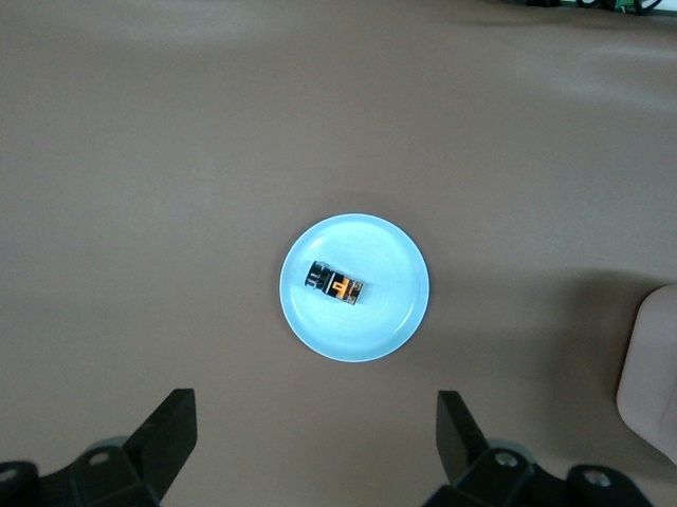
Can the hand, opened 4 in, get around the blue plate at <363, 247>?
no
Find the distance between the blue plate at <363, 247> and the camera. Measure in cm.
52.4 cm
